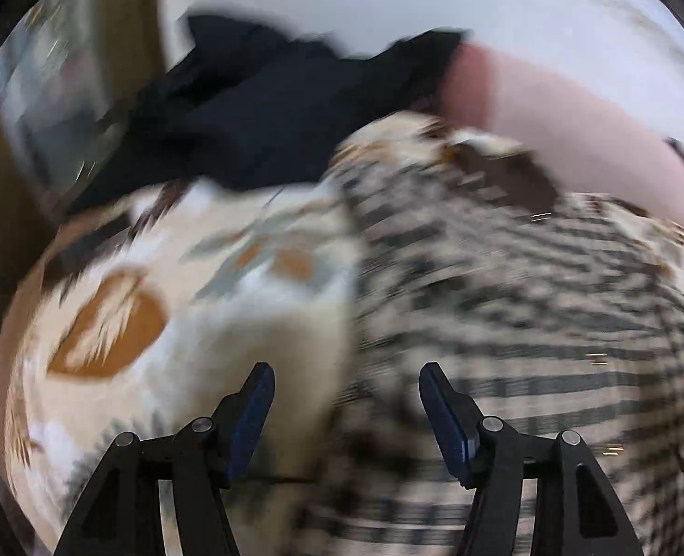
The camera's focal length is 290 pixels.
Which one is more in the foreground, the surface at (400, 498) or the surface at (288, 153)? surface at (400, 498)
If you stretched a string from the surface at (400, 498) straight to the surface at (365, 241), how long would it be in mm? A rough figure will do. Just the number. 194
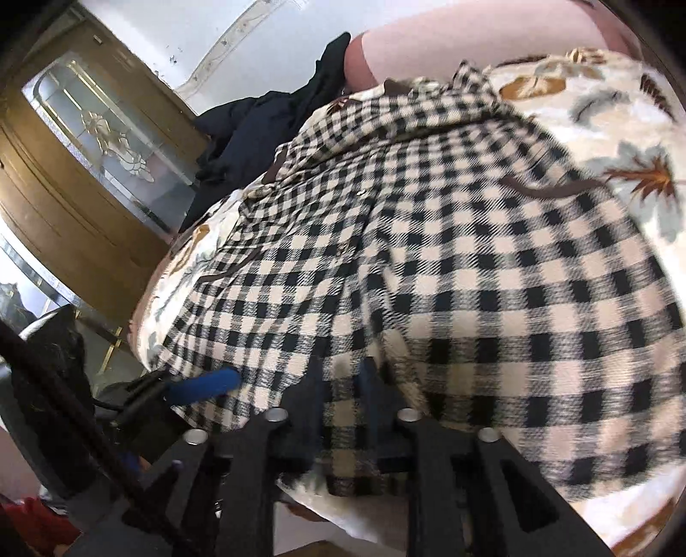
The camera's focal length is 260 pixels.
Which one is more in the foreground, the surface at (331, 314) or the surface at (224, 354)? surface at (331, 314)
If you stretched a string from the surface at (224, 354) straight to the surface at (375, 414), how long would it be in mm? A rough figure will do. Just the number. 179
